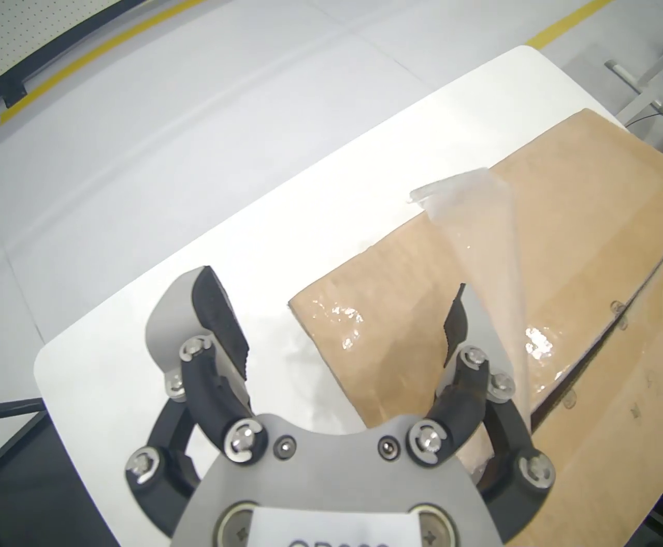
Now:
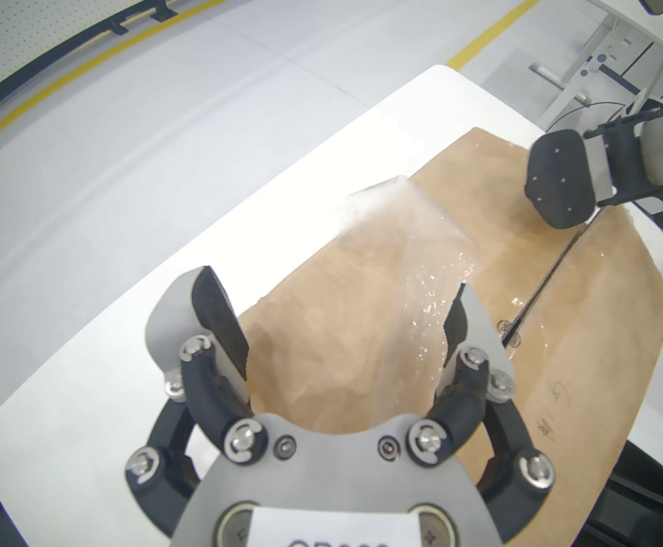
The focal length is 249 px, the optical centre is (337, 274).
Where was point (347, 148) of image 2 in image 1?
[427, 122]
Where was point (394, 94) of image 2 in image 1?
[480, 70]
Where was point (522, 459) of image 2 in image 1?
on the gripper
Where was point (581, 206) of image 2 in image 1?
out of view
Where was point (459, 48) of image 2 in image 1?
[533, 34]
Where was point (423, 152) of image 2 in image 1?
[507, 134]
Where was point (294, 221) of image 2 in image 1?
[367, 191]
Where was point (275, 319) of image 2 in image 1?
[385, 272]
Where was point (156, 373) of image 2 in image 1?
hidden
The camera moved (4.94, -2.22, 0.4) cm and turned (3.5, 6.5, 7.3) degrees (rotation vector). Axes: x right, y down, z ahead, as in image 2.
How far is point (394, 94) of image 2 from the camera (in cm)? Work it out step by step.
Same point in image 1: (480, 70)
Lens distortion: too large to triangulate
Depth by eye: about 45.8 cm
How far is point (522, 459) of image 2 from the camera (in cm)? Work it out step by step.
Same point in image 1: it moves with the camera, so can't triangulate
Depth by eye: about 6.3 cm
